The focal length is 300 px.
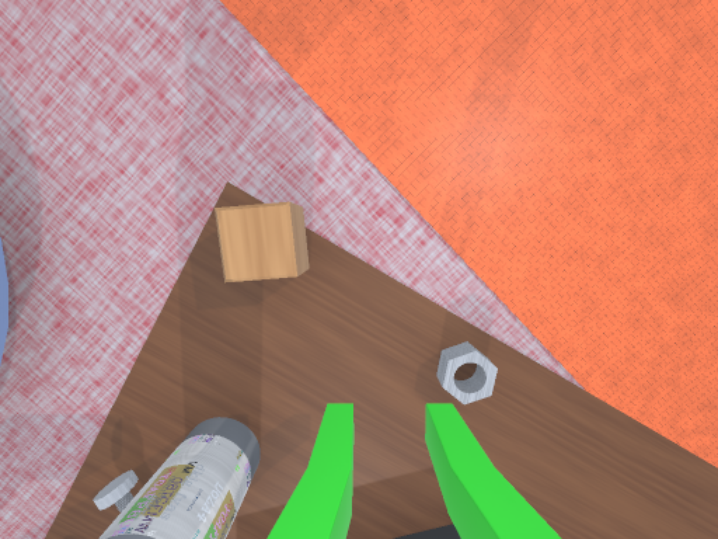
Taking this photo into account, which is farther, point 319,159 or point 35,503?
point 35,503

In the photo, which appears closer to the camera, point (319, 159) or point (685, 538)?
point (319, 159)

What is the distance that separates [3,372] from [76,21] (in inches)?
7.66

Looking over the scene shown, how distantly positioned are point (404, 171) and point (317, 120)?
97.2 cm

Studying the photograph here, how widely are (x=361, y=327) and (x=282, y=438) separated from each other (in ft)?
0.265

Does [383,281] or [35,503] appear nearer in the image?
[383,281]

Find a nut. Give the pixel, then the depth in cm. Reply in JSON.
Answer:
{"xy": [471, 385], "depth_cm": 16.3}

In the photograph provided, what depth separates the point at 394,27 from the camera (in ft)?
3.325

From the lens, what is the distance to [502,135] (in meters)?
1.051

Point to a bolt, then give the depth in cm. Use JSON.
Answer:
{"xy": [117, 491], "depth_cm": 16.4}

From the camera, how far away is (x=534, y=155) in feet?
3.469

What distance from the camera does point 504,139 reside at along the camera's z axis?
1052 mm

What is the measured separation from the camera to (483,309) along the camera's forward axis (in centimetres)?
16.5

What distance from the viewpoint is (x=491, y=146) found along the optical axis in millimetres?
1056

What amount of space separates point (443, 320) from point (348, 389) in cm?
6.6

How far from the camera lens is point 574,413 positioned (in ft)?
0.562

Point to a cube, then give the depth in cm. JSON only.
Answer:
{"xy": [262, 242], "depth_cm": 12.9}

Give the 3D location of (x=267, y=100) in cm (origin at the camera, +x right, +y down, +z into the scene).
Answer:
(-4.7, -8.6, 15.4)

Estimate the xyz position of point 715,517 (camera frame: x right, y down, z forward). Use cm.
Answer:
(21.0, 14.5, 17.8)

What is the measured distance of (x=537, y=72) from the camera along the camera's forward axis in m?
1.024
